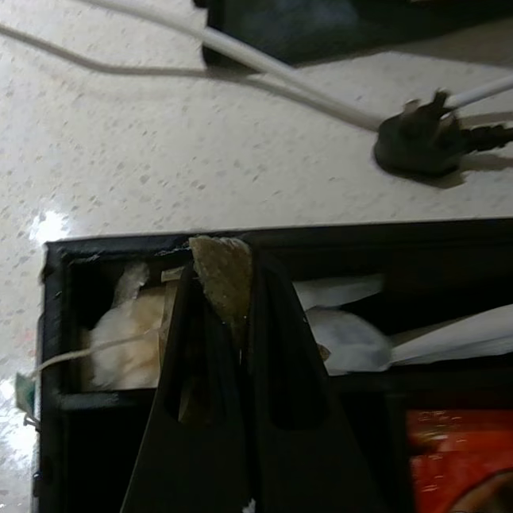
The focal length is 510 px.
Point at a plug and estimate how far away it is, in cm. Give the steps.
Location: (420, 149)
Endpoints: (405, 107), (431, 177)
Size in the image = √((431 - 405)² + (177 - 107)²) = 75 px
Actual size ≈ 3.5 cm
Depth = focal length × actual size / size in the image = 510 × 3.5 / 75 = 23.8 cm
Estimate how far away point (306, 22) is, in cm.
27.4
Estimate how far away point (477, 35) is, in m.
0.287
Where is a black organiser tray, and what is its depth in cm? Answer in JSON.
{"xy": [465, 266], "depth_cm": 13.1}
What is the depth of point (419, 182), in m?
0.245
